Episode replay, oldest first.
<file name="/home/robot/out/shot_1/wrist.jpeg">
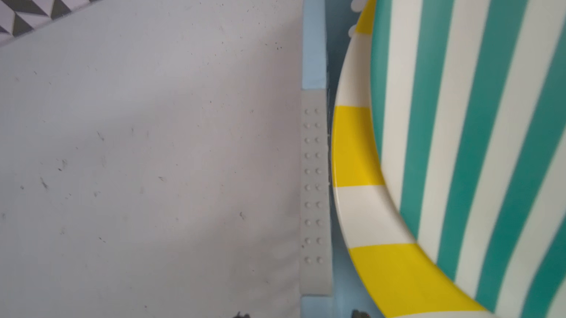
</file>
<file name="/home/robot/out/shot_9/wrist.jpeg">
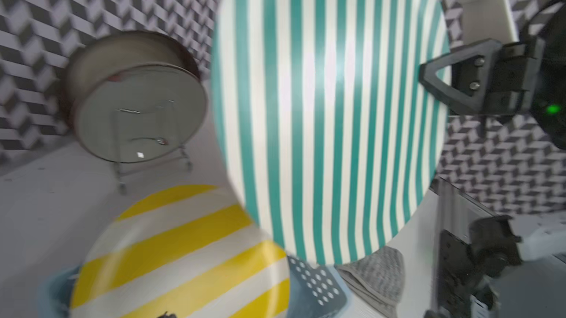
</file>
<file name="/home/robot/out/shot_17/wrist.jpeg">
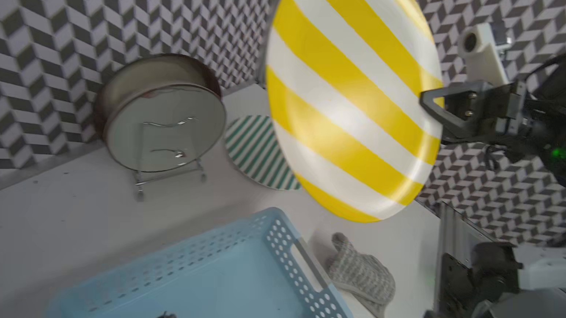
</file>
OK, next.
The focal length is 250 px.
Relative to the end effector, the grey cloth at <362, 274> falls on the right.
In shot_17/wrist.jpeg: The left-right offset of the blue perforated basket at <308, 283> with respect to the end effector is 52 millimeters right.
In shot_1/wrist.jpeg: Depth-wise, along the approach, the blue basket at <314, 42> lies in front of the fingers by 101 millimeters.
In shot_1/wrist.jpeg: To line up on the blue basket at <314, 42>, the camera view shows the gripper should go up.
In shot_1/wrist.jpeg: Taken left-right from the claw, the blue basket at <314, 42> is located 23 millimeters right.
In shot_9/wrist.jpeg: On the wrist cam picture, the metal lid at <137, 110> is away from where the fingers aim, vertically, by 6 millimeters up.
